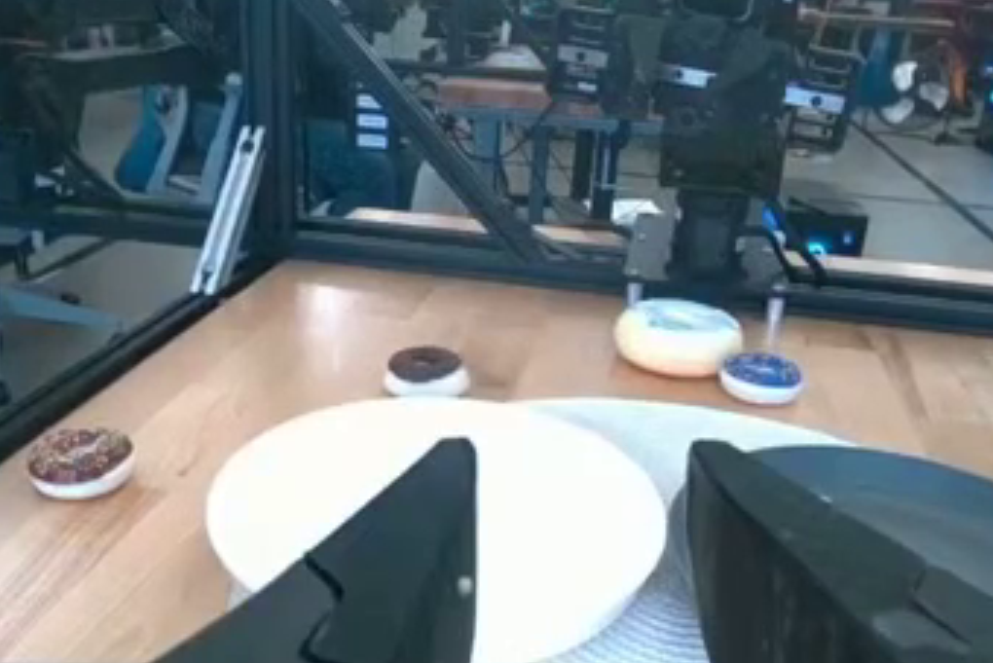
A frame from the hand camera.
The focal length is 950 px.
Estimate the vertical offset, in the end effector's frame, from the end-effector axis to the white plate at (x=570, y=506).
15.7 centimetres down.

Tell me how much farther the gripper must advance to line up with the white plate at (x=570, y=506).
About 26.8 centimetres.

